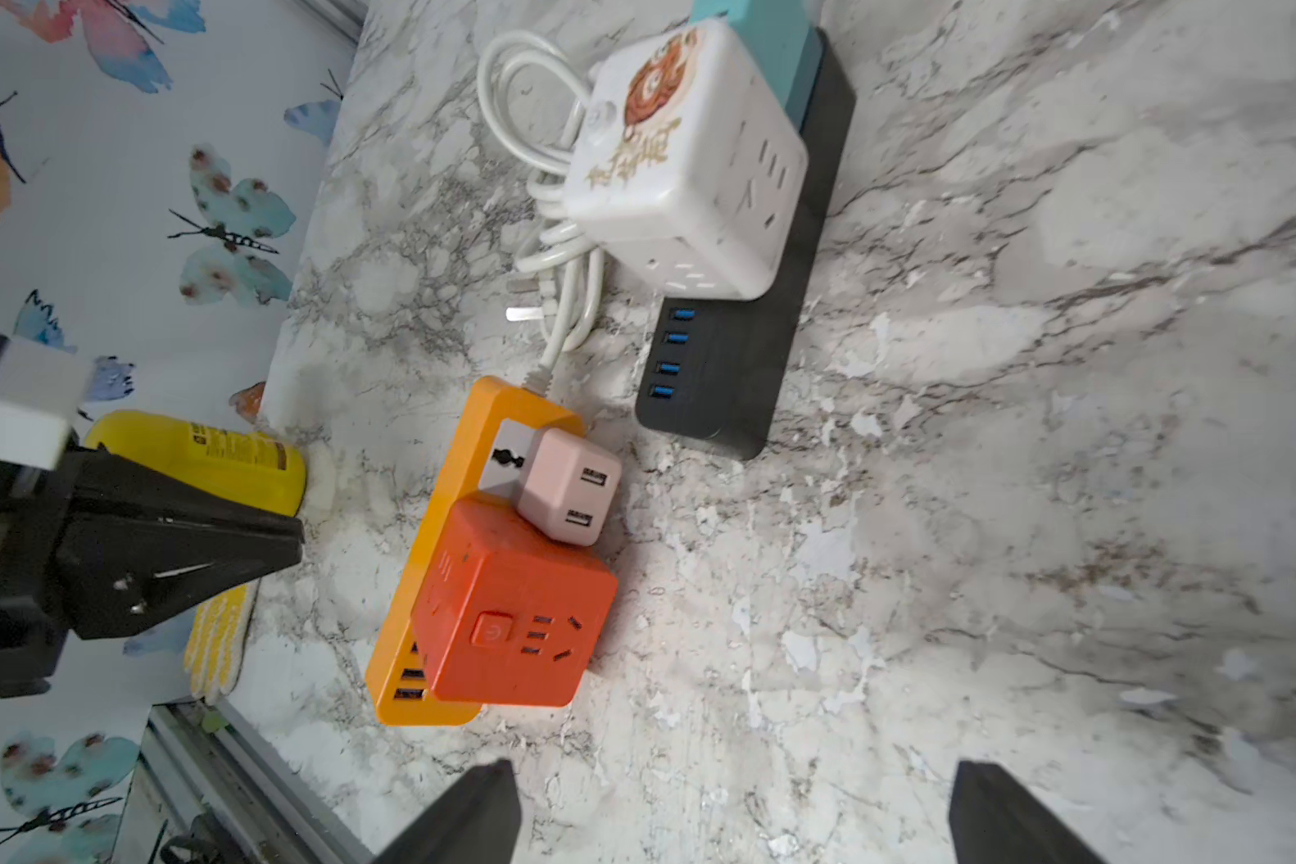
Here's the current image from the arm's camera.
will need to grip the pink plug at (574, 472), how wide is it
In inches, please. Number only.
1.6

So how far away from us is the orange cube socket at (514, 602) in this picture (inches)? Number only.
8.4

